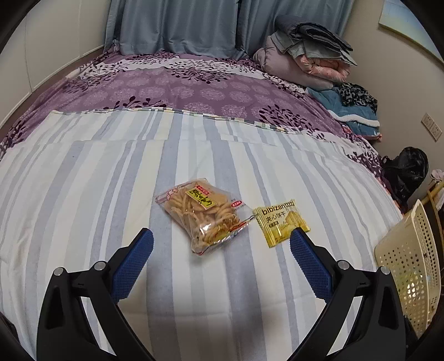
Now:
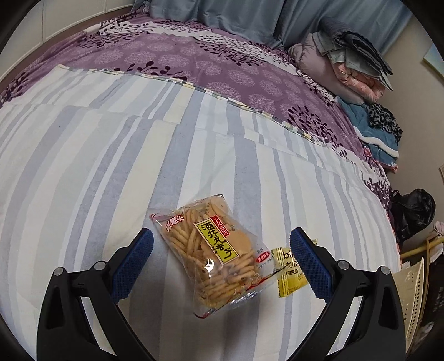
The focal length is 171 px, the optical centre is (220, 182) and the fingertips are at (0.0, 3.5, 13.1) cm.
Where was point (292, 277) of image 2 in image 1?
[275, 228]
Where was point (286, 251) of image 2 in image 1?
[265, 209]
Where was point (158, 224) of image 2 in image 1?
[162, 204]
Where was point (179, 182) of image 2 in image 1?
[173, 177]
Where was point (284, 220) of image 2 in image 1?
[260, 190]
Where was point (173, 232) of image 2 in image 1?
[172, 201]
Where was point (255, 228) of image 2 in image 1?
[233, 193]
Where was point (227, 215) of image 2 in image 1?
[209, 186]
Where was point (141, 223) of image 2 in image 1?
[149, 208]
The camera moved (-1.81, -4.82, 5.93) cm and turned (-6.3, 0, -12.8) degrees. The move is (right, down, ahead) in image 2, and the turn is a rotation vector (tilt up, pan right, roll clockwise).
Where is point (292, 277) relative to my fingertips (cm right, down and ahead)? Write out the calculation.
Match in image 1: (275, 228)
Lens distortion: too large to triangulate
Depth by eye ≈ 14.5 cm
Right of the camera ≈ 7.5 cm
Down from the camera ≈ 9.8 cm
From the fingertips = (right, down, depth) - fingertips = (7.5, 9.8, 14.5) - (0.0, 3.5, 13.1) = (7.5, 6.3, 1.4) cm
If I closed now, would that point be between the fingertips? no
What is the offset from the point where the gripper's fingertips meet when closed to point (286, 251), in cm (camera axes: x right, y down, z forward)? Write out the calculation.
Match in image 1: (265, 209)
Lens distortion: too large to triangulate
Depth by eye ≈ 15.8 cm
Right of the camera ≈ 6.9 cm
Down from the camera ≈ 7.2 cm
From the fingertips = (right, down, depth) - fingertips = (6.9, 7.2, 15.8) - (0.0, 3.5, 13.1) = (6.9, 3.7, 2.7) cm
If I closed now, would that point be between the fingertips? no
